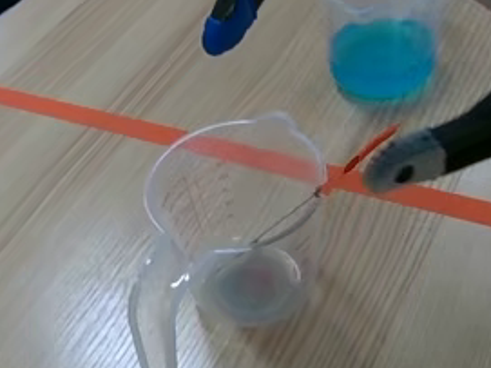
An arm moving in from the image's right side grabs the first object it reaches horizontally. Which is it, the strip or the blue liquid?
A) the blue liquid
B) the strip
B) the strip
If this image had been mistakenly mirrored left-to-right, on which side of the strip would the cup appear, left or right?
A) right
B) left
A) right
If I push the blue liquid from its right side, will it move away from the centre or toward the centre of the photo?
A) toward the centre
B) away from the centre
A) toward the centre
